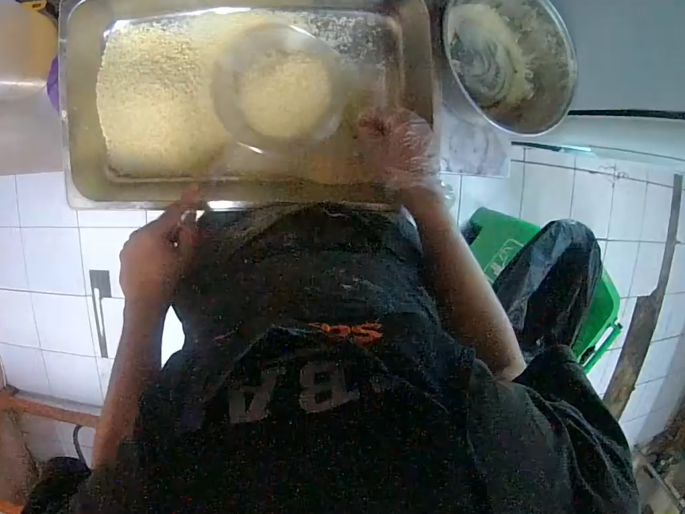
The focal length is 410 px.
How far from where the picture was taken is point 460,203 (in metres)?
1.614

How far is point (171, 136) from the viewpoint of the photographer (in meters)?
0.556

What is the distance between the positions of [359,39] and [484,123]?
0.243m

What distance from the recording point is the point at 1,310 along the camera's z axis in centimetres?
145.9

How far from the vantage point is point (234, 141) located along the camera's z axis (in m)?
0.564

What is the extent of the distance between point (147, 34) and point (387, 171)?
41.9cm

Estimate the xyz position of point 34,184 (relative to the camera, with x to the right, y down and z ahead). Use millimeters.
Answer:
(-1228, -299, 1306)

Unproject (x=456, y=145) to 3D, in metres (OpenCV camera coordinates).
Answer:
(0.196, -0.177, 0.645)

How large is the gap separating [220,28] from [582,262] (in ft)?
3.368

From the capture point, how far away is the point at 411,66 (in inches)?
23.16

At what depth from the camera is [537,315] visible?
1.059m

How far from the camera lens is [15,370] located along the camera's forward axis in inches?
61.61

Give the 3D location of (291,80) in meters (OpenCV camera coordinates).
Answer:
(-0.058, -0.236, 0.515)

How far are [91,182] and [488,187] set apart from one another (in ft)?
4.865

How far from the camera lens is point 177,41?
0.526m

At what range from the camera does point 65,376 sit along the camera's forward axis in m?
1.587
